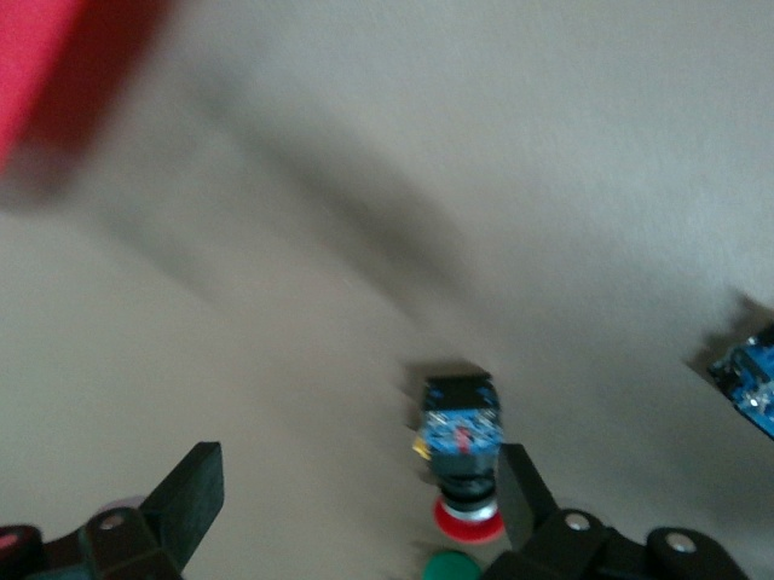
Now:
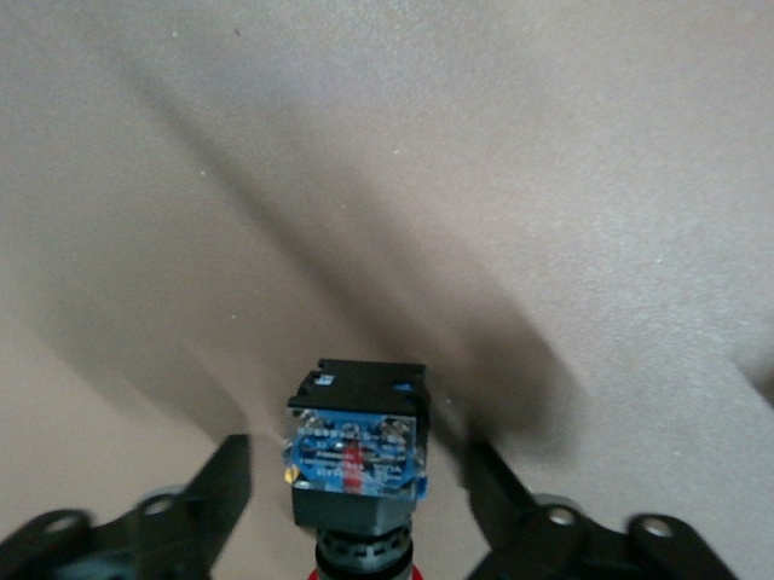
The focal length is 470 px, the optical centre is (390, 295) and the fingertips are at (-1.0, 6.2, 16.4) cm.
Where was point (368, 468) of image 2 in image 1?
[471, 439]
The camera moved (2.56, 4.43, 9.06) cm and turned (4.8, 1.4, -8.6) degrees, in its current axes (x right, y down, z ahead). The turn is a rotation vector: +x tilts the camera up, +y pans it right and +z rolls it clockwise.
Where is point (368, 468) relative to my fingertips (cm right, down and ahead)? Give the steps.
In image 1: (471, 439)
Lens distortion: small
With the camera's turn undone = (471, 439) rotated by (-4.8, -1.4, 8.6) degrees = (436, 493)
Disparity in x = 436 - 368 = 68 px
Pixels from centre = 436 - 390 = 46 px
Depth = (focal length × move right - pixels from centre × move ahead) / disparity = (470 × 2.56 - 46 × 9.06) / 68 = (1203.2 - 416.76) / 68 = 786.44 / 68 = 11.6 cm
Right of the camera = (x - centre x) × depth / focal length = (368 - 390) × 11.6 / 470 = -0.5 cm
Down from the camera = (y - centre y) × depth / focal length = (468 - 295) × 11.6 / 470 = 4.3 cm
Offset = (right, down, depth) - fingertips = (-0.5, 4.3, 11.6) - (-1.0, 6.2, 16.4) = (0.5, -1.9, -4.8) cm
Would closing now pinch that exact spot? no
